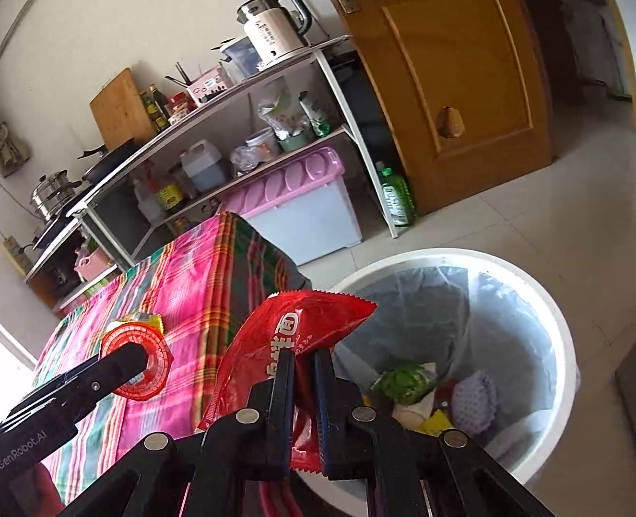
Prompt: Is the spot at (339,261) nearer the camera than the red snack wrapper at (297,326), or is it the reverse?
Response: the red snack wrapper at (297,326)

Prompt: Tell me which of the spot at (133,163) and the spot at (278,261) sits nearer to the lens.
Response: the spot at (278,261)

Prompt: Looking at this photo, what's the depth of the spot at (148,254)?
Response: 1189 millimeters

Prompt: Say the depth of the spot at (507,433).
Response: 184 millimeters

